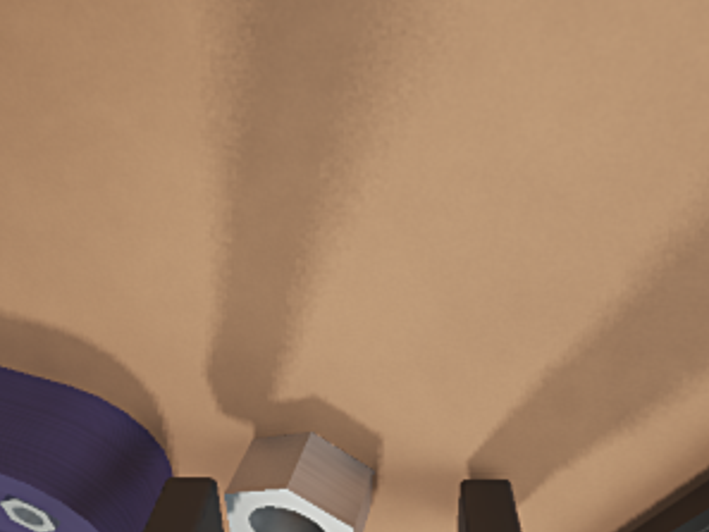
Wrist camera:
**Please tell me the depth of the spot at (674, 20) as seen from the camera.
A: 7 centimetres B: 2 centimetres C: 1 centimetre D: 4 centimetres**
A

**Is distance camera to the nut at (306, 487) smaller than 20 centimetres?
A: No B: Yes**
B

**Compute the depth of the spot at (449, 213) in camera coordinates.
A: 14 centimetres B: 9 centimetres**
B

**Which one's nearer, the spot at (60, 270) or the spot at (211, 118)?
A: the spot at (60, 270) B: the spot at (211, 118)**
B

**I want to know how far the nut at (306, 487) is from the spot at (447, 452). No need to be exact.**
3 centimetres

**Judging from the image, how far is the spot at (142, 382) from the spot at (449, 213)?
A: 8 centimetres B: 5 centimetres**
A

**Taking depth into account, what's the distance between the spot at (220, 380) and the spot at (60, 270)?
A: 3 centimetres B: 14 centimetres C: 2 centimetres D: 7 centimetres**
A

